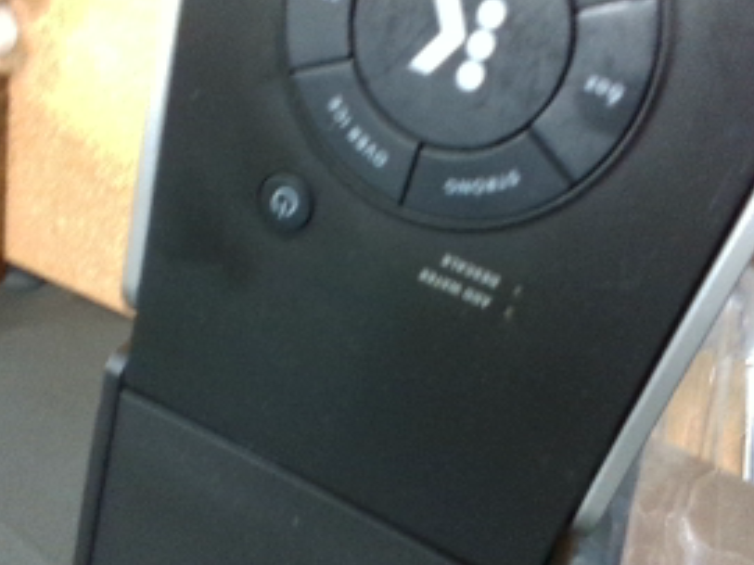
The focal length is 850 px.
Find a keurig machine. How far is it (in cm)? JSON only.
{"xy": [368, 285], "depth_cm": 17.3}
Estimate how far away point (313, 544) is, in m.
0.207
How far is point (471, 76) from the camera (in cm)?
14.8
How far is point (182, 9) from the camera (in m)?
0.166
